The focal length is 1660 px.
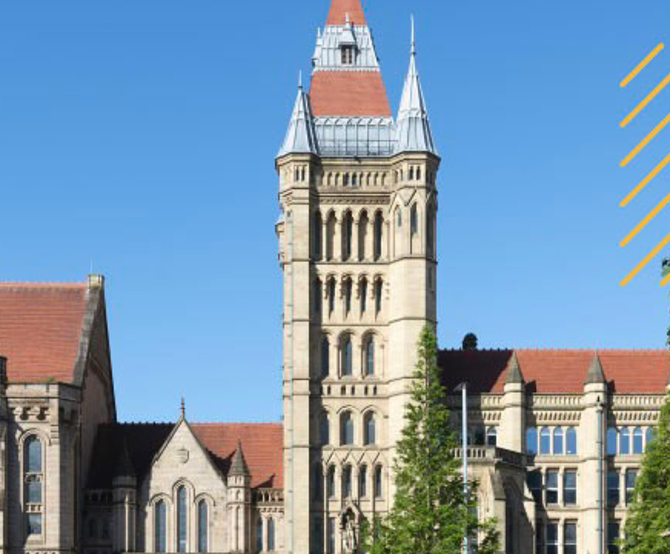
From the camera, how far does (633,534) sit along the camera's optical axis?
59168mm

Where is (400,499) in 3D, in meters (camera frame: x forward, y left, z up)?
(57.89, -2.28, -7.76)

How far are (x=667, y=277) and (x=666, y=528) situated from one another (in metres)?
28.5

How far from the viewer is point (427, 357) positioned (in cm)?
6046

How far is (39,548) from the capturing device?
79.2m

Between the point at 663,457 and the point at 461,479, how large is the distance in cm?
783

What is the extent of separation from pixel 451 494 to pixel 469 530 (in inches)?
58.3

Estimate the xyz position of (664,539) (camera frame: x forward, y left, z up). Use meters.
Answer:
(56.22, -11.14, -8.86)

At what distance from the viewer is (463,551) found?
59.8 m

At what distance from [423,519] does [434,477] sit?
1.56 meters

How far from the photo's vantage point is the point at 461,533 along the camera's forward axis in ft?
187

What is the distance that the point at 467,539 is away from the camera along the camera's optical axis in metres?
62.4

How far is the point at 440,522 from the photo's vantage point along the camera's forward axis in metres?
57.4

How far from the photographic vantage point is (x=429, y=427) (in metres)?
58.3

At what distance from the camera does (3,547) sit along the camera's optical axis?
78.7 m

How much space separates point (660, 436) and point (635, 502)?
3.77 m

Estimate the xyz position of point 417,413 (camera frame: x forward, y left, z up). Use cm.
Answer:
(5860, -290, -480)

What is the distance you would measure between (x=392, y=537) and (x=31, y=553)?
28023mm
